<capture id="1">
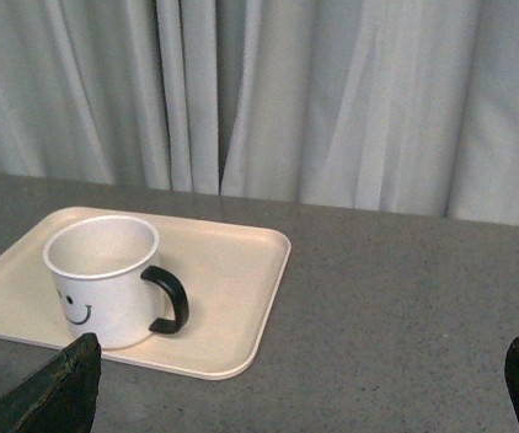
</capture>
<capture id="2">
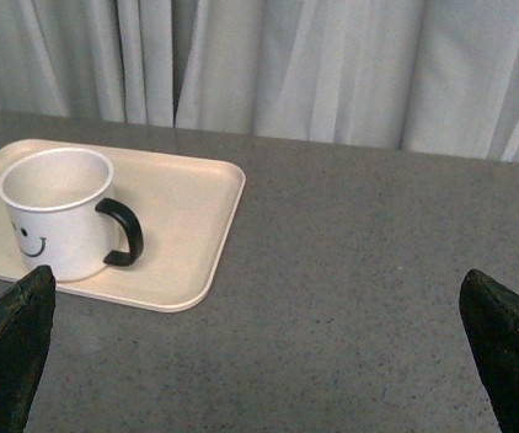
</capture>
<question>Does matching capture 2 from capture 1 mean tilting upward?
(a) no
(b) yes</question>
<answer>a</answer>
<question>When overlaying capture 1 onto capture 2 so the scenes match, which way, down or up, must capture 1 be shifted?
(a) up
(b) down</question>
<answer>a</answer>
